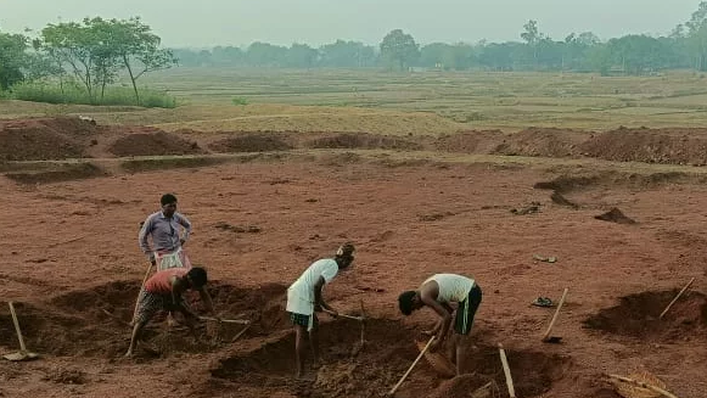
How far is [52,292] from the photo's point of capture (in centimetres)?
1316

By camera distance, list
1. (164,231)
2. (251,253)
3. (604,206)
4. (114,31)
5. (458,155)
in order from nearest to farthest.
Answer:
(164,231) → (251,253) → (604,206) → (458,155) → (114,31)

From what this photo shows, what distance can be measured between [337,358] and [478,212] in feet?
32.0

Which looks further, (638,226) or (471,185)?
(471,185)

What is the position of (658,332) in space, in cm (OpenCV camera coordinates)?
(404, 177, 1175)

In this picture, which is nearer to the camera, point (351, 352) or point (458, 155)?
point (351, 352)

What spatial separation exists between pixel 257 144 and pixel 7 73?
20.5 meters

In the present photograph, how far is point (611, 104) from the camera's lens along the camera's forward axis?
190 feet

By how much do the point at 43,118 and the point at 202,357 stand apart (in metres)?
22.8

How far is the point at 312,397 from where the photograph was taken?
983 cm

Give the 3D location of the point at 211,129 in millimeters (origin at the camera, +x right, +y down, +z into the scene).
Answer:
(-5309, -2590, 35890)

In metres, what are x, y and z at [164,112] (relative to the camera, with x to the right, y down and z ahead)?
(-8.44, -3.87, 43.29)

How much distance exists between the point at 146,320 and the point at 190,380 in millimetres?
1300

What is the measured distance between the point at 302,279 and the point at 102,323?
376cm

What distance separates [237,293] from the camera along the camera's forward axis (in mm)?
13029

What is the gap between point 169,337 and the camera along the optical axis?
11288 mm

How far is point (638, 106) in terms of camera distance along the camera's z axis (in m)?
55.9

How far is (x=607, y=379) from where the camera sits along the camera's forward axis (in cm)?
948

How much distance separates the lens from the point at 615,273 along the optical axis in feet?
44.8

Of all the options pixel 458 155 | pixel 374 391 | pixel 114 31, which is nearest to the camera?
pixel 374 391

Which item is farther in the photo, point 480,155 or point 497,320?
point 480,155

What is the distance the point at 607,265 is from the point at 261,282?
17.7 feet

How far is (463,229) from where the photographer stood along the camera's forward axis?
58.8 ft
